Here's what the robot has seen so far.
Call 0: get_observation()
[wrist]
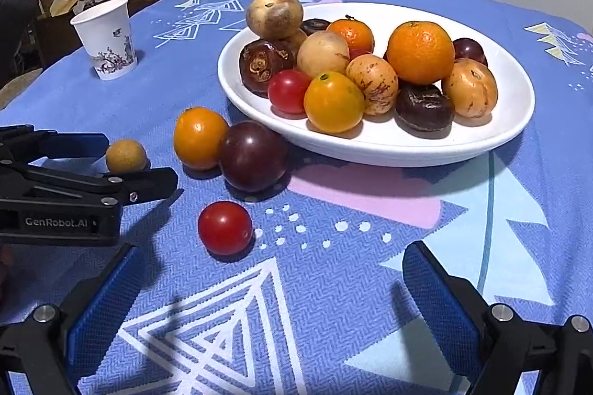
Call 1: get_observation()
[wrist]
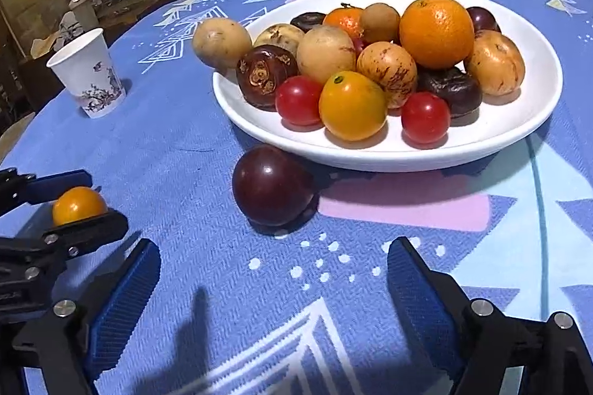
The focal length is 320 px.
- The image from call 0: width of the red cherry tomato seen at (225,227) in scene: 2.7 cm
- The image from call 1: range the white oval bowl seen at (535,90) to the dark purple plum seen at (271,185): 17.7 cm
